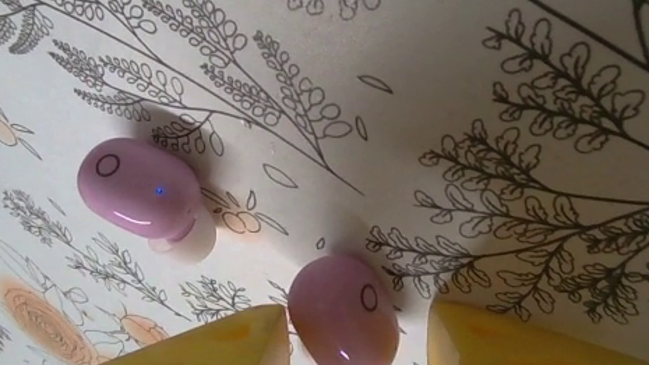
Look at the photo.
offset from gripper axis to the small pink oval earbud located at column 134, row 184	37 millimetres left and 24 millimetres up
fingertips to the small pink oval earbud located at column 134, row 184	45 millimetres
